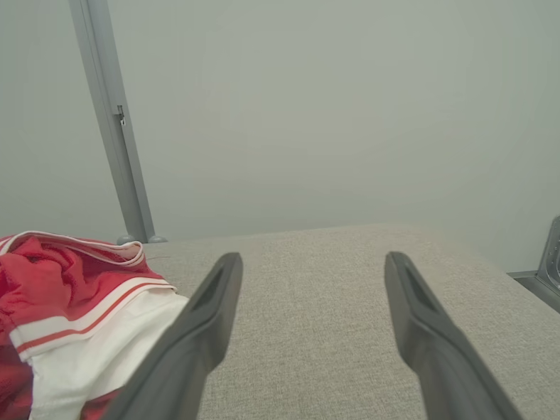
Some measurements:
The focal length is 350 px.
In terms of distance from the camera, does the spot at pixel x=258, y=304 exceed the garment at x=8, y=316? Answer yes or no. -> yes
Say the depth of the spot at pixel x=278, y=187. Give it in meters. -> 0.721
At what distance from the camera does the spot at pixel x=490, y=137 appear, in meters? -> 0.701
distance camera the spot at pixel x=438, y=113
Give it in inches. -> 26.7
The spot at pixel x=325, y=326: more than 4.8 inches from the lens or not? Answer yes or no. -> yes
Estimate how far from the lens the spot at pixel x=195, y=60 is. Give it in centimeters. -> 63.0
